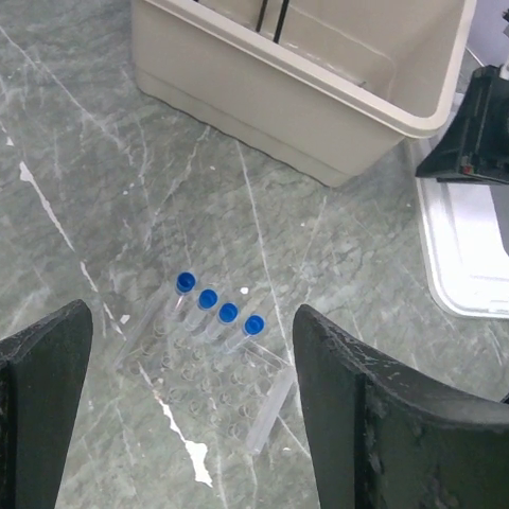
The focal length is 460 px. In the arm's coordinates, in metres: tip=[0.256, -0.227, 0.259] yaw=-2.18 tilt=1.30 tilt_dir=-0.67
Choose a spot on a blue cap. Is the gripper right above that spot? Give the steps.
Blue cap: pixel (209, 296)
Spot straight below the gripper: (130, 396)
Offset right in the image ≈ 0.044 m
Offset up in the image ≈ 0.061 m
Image right, in the arm's axes = (cos(yaw), sin(yaw)) = (cos(-2.18), sin(-2.18)) = (-0.572, -0.820)
Image up, in the arm's axes = (-sin(yaw), cos(yaw)) = (0.820, -0.572)
Move = offset right · image right + offset up · image up = 0.044 · (-0.572, -0.820) + 0.061 · (0.820, -0.572) = (0.025, -0.071) m
New position = tip + move = (0.256, -0.227) + (0.025, -0.071) = (0.281, -0.298) m
Length of the move = √(0.025² + (-0.071)²) = 0.075 m
Lined up (within 0.02 m)? 0.075 ≥ 0.02, so no
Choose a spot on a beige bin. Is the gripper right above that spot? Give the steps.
Beige bin: pixel (321, 95)
Spot straight below the gripper: (130, 396)
Offset right in the image ≈ 0.122 m
Offset up in the image ≈ 0.220 m
Image right, in the arm's axes = (cos(yaw), sin(yaw)) = (cos(-2.18), sin(-2.18)) = (-0.572, -0.820)
Image up, in the arm's axes = (-sin(yaw), cos(yaw)) = (0.820, -0.572)
Move = offset right · image right + offset up · image up = 0.122 · (-0.572, -0.820) + 0.220 · (0.820, -0.572) = (0.111, -0.226) m
New position = tip + move = (0.256, -0.227) + (0.111, -0.226) = (0.367, -0.453) m
Length of the move = √(0.111² + (-0.226)²) = 0.252 m
Lined up (within 0.02 m)? 0.252 ≥ 0.02, so no
